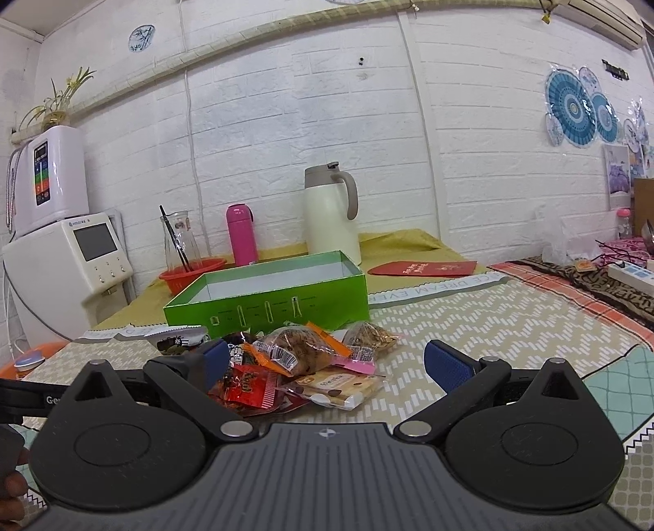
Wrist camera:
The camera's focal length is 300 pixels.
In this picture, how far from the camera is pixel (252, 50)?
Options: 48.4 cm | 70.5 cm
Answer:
70.5 cm
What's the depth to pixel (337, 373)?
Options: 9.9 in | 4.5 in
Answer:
9.9 in
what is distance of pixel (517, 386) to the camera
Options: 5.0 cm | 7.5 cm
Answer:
7.5 cm
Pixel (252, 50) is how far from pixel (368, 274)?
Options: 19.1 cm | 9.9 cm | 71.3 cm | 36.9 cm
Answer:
71.3 cm
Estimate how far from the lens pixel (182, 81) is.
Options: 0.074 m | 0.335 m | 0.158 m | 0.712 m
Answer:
0.712 m
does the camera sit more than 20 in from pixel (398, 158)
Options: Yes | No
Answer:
Yes
